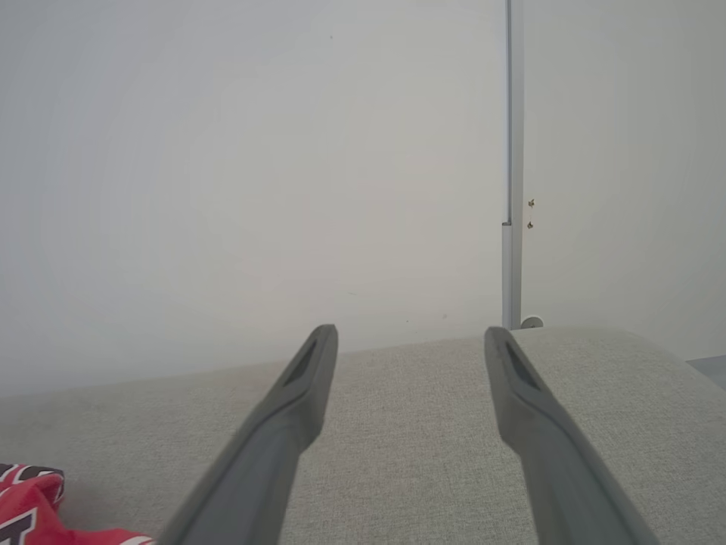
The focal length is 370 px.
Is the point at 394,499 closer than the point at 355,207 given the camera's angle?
Yes

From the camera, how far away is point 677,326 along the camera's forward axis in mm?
685

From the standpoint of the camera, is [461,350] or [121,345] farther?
[121,345]

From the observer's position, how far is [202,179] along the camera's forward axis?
53.8 centimetres

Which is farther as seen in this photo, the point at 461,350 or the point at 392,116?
the point at 392,116

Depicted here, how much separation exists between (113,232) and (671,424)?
686 mm

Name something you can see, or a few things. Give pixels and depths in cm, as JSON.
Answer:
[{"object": "thin metal strip", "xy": [512, 273], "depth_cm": 61.8}]

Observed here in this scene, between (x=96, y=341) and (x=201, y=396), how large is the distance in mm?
310

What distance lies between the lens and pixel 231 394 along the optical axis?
1.336ft

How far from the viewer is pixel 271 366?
1.541 ft

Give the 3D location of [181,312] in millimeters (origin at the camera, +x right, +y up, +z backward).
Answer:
(-274, -60, -601)

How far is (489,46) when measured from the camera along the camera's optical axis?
19.52 inches

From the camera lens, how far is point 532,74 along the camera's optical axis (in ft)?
1.708

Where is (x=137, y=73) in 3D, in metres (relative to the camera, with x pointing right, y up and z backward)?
(-0.282, 0.250, -0.493)

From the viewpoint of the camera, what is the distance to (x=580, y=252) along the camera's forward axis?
61.9 centimetres

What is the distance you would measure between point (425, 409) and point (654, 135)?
0.587 metres

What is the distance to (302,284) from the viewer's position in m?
0.594

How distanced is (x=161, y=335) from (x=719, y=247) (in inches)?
38.96
